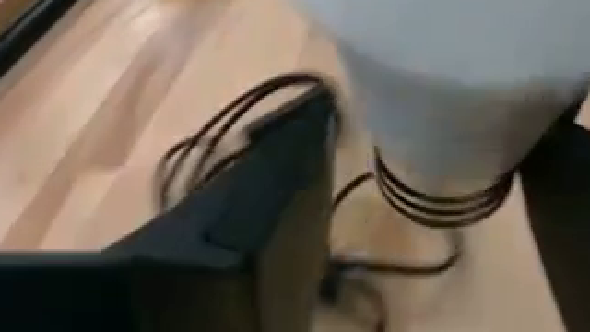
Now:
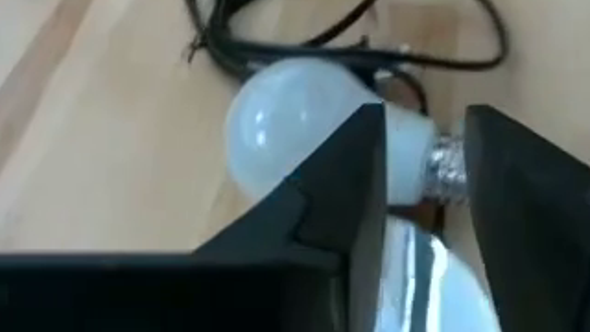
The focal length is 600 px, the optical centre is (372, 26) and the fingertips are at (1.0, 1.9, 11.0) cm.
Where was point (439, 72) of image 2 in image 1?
[393, 279]
